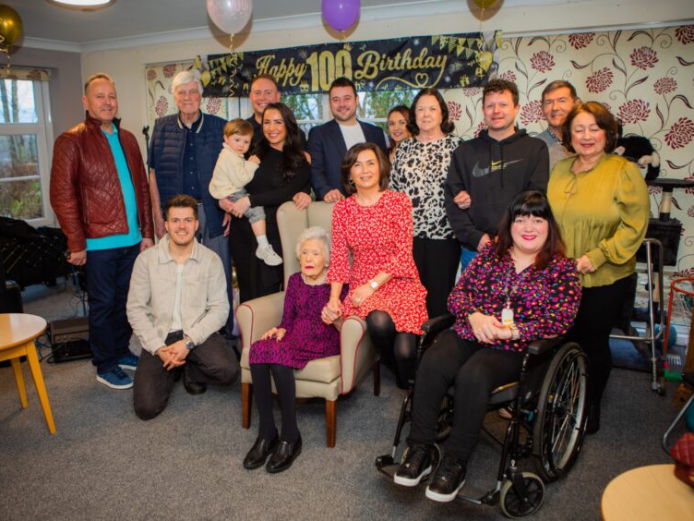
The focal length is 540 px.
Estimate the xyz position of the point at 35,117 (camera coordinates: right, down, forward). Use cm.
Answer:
(-343, -157, 588)

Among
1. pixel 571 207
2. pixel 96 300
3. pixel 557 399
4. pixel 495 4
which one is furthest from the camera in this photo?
pixel 495 4

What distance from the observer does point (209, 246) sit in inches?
135

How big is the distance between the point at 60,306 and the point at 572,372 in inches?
168

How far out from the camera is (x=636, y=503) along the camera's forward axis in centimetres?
148

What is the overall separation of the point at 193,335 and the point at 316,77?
285 cm

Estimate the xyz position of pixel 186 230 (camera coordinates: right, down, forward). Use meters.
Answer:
(-0.85, -0.16, 2.84)

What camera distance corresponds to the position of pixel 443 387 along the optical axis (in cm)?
213

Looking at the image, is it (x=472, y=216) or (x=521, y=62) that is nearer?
(x=472, y=216)

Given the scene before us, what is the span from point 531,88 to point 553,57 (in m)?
0.26

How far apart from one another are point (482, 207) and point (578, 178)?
44 cm

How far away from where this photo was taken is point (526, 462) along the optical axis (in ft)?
7.97

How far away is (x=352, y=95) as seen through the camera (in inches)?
128

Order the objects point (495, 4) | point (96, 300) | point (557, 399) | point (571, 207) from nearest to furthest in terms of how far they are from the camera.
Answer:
point (557, 399) → point (571, 207) → point (96, 300) → point (495, 4)

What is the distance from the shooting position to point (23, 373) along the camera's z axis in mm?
3338

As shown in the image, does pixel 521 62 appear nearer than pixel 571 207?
No

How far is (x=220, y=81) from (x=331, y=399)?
3748 millimetres

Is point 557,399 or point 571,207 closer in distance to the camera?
point 557,399

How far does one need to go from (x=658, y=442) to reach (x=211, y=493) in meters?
2.06

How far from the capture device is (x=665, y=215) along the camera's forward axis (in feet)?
12.3

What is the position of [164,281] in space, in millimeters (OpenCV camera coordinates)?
(-976, 111, 2881)

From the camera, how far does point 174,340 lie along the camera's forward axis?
2.89 m

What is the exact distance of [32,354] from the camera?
8.33 ft
